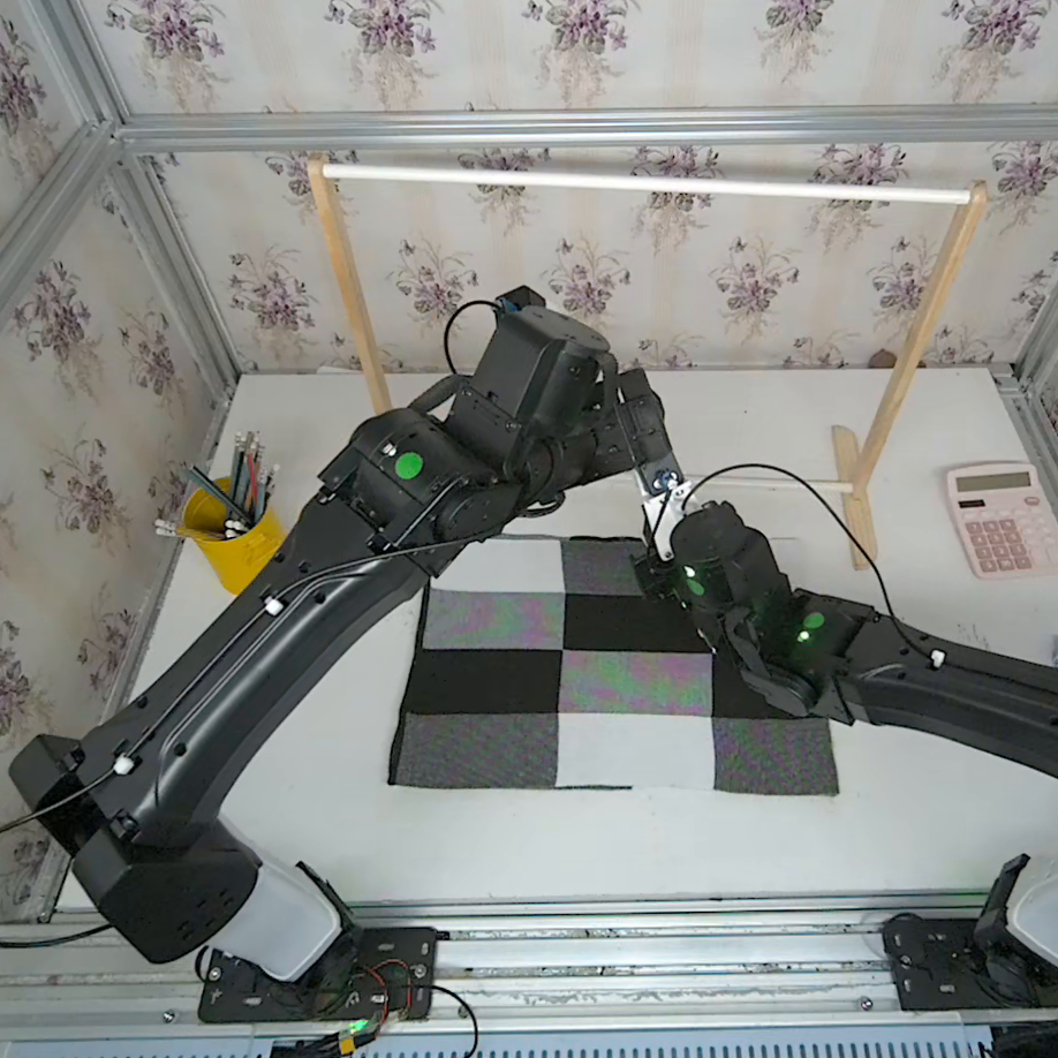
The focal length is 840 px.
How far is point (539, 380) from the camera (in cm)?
46.9
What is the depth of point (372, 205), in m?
1.08
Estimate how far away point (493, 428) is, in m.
0.48
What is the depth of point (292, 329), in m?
1.22
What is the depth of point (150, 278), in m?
1.09
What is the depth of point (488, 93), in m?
0.97
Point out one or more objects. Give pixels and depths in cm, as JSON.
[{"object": "coloured pencils bunch", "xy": [241, 508], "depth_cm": 95.7}]
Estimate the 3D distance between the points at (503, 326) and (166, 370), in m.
0.84
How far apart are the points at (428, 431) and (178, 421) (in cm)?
84.2
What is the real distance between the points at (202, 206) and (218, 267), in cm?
8.6
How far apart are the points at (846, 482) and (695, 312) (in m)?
0.33
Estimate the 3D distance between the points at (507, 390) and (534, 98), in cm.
62.5
